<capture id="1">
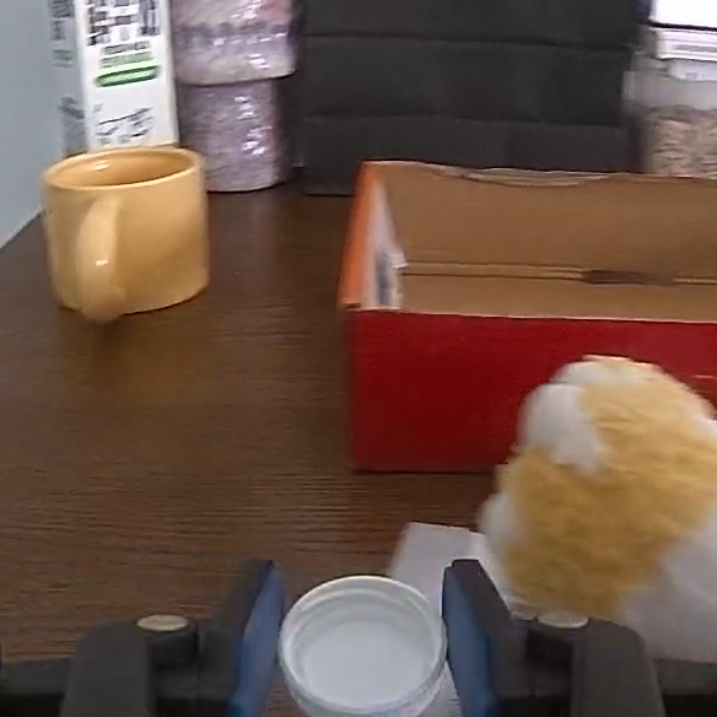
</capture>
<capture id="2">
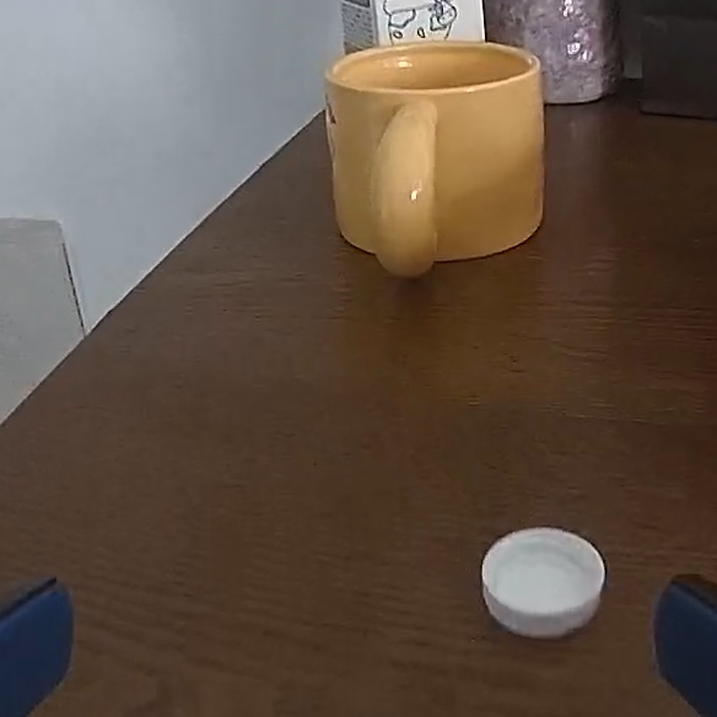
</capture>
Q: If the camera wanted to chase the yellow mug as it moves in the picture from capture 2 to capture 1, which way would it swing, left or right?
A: left
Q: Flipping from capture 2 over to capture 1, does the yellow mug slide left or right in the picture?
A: left
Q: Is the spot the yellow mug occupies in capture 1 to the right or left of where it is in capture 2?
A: left
